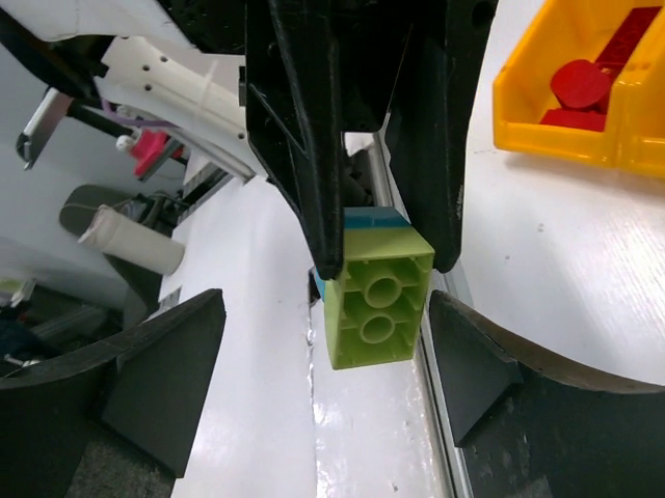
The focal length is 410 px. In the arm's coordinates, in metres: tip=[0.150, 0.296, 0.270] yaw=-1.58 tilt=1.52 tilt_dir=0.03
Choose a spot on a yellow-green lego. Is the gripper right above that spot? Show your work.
Yellow-green lego: pixel (375, 300)
Where the gripper would land: (325, 298)
Gap right in the image ≈ 0.020 m
Gap up in the image ≈ -0.007 m
Image right, in the arm's axes = (cos(yaw), sin(yaw)) = (cos(-1.58), sin(-1.58)) = (-0.009, -1.000)
Image up, in the arm's axes = (-sin(yaw), cos(yaw)) = (1.000, -0.009)
Move = gap right · image right + gap up · image up = 0.020 · (-0.009, -1.000) + (-0.007) · (1.000, -0.009) = (-0.007, -0.020) m
New position = tip + move = (0.150, 0.296) + (-0.007, -0.020) = (0.143, 0.276) m
Length of the move = √((-0.007)² + (-0.020)²) = 0.021 m
Lined up (within 0.02 m)? 0.021 ≥ 0.02, so no
